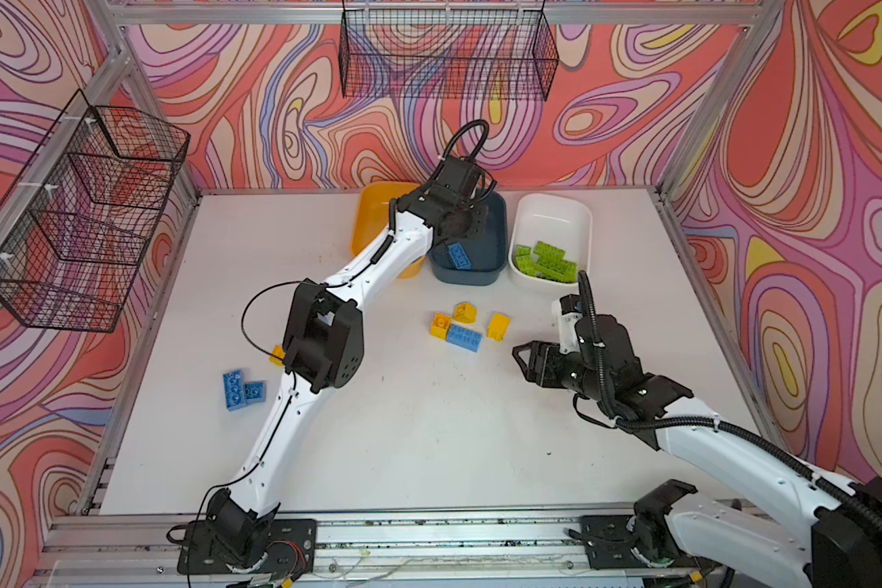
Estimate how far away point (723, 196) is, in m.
1.07
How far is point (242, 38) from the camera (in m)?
0.99
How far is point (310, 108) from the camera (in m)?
1.11
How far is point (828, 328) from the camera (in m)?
0.79
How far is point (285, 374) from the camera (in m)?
0.65
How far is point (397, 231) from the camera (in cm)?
70.0
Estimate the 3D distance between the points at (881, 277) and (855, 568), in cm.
48.2
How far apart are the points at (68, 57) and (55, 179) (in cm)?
24.4
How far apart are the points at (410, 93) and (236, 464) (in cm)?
80.2
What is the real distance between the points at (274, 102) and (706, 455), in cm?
99.7
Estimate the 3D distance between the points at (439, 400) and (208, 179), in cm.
80.3
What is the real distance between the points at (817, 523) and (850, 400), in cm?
45.0
